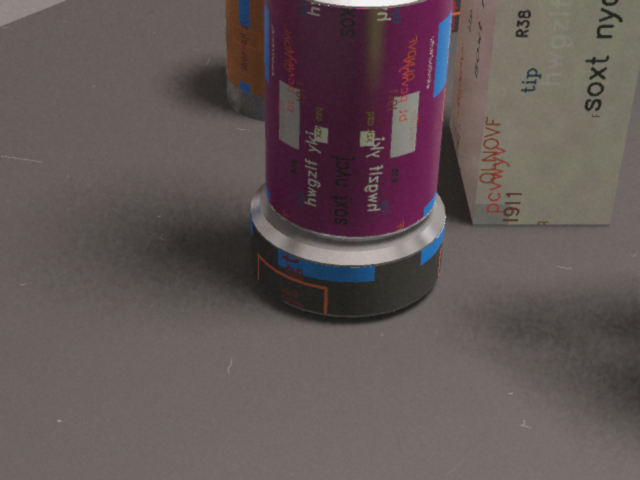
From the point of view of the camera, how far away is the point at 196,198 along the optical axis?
593 mm

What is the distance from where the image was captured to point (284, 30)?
460mm

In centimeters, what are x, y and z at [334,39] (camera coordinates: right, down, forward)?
(0.5, -7.4, 44.9)

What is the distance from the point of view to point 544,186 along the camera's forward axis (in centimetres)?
56.7

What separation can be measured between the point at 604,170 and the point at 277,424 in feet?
0.67

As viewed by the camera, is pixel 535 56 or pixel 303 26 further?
pixel 535 56

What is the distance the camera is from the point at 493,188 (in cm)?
56.6

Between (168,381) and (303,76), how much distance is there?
131 mm

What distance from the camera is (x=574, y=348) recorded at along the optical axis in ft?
1.65

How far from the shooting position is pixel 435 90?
47.8 centimetres

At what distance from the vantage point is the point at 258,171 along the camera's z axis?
0.61 m

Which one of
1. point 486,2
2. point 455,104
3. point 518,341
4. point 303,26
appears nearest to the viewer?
point 303,26

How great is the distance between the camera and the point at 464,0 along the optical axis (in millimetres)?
605

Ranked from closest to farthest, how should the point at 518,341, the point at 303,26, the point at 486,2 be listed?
the point at 303,26 → the point at 518,341 → the point at 486,2

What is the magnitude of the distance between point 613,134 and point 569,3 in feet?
0.23

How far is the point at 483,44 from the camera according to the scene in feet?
1.80

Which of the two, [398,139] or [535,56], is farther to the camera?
[535,56]

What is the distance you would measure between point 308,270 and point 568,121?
141 mm

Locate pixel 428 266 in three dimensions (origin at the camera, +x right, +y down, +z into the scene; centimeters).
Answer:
(4.6, 1.1, 51.8)

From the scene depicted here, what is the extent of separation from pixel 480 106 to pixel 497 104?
1.6 centimetres

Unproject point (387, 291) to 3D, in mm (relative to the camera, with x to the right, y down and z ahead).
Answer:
(28, 21, 508)

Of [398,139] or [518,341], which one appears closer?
[398,139]

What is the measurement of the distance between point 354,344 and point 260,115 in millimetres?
194
